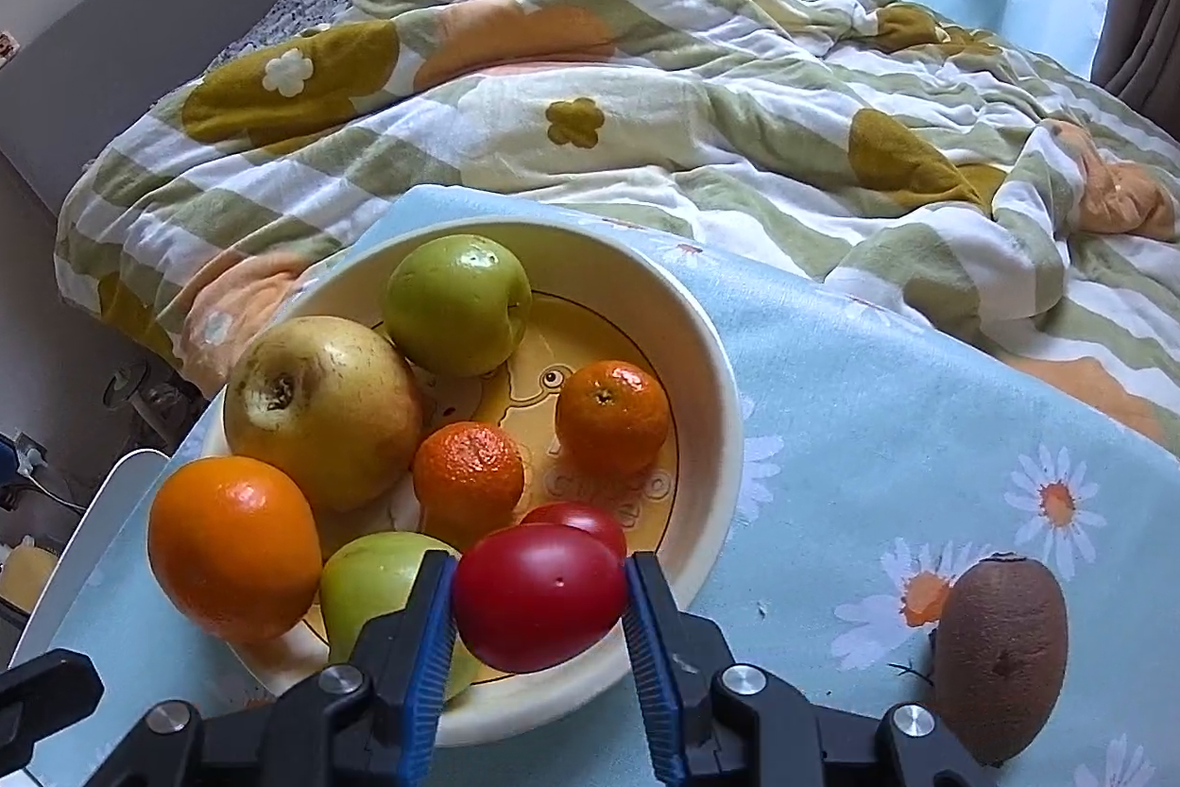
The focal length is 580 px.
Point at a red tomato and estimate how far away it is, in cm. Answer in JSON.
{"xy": [536, 595], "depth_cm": 10.5}
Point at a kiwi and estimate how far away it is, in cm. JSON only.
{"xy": [1003, 629], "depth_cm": 11.7}
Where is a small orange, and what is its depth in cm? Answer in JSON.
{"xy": [231, 536], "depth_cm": 13.8}
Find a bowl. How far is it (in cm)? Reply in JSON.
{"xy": [605, 300], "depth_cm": 22.2}
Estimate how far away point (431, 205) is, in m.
0.306
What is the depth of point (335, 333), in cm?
18.3
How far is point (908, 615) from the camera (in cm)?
15.6
